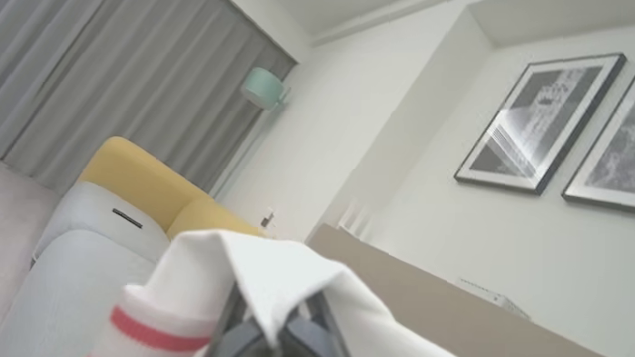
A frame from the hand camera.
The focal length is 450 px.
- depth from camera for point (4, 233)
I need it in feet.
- 6.1 ft
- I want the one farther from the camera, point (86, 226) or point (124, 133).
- point (124, 133)
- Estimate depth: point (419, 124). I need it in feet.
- 7.6 ft
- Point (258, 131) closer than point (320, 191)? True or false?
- false
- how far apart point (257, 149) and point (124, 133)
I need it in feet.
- 3.6 ft
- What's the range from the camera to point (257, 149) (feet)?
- 11.4 ft
